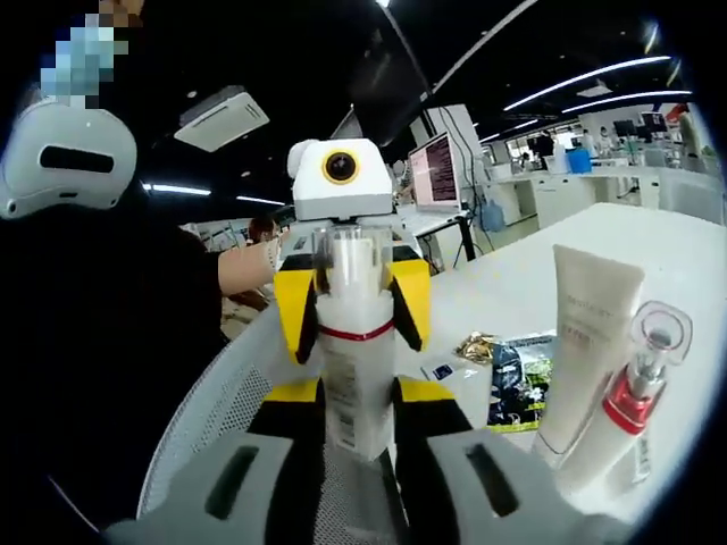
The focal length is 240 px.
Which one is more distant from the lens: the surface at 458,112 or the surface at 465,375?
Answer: Of the surface at 458,112 and the surface at 465,375, the more distant from the viewpoint is the surface at 458,112.
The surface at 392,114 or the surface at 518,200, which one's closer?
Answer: Of the surface at 518,200 and the surface at 392,114, nearest the camera position is the surface at 392,114.
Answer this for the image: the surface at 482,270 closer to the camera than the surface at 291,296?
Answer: No
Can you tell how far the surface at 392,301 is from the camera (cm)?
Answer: The camera sees the surface at 392,301 at a depth of 9.7 centimeters.
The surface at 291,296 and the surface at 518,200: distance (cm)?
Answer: The real-world distance between the surface at 291,296 and the surface at 518,200 is approximately 408.6 centimeters.
